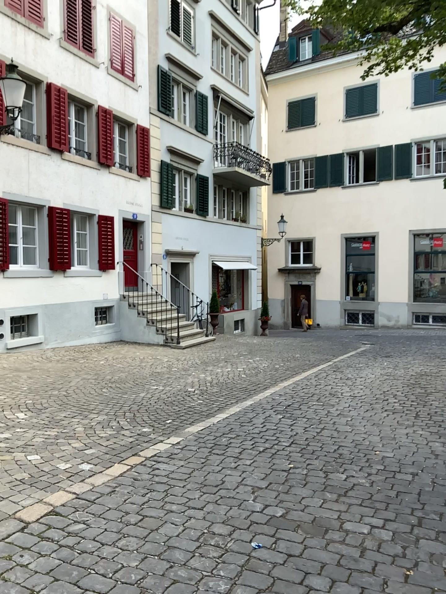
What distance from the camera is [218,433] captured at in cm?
466

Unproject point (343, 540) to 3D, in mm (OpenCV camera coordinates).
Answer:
(658, 1349, 2717)

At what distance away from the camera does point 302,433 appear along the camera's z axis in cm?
466

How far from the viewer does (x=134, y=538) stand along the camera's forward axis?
2.74 m

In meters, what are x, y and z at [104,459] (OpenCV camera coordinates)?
(-0.95, 1.31, 3.93)

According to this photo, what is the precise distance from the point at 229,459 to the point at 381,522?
54.0 inches

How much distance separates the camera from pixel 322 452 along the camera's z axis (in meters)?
4.15

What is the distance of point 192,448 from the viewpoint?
4.26 metres

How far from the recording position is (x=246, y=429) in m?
4.80

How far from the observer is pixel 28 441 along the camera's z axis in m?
4.28

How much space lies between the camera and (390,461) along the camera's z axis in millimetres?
3936

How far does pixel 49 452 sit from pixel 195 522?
1672 millimetres

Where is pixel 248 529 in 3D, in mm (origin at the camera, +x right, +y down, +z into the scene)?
(141, 1344, 2840)

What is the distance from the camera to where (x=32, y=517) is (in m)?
2.95
